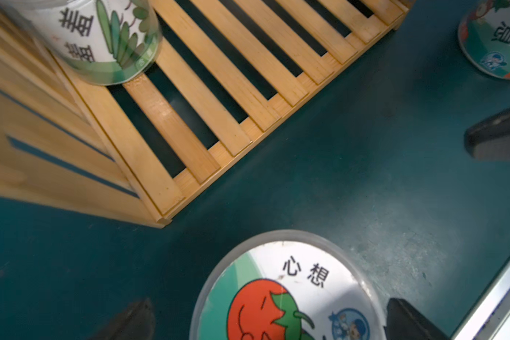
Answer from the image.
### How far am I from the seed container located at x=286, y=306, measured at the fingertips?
approximately 7 mm

